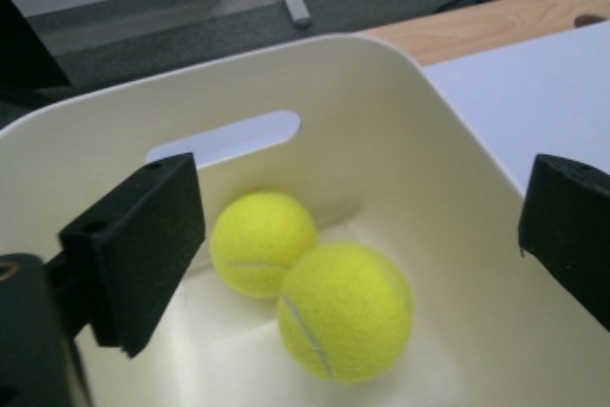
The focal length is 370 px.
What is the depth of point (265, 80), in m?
0.175
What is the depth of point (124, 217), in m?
0.066
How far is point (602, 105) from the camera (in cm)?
34.8
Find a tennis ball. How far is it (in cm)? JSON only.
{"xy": [344, 301], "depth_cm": 16.6}
